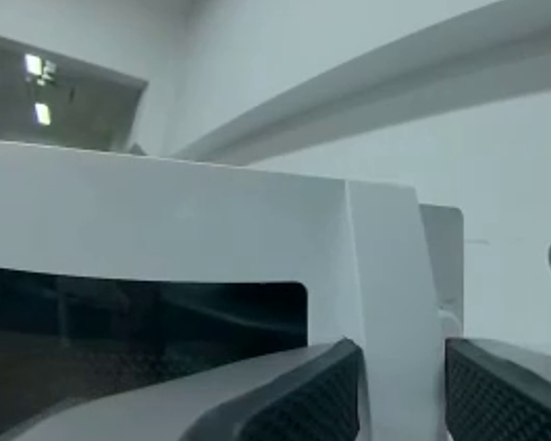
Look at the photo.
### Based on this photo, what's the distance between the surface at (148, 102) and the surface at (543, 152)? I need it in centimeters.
261

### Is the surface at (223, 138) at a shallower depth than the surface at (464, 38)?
No

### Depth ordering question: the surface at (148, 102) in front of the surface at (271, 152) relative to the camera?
No

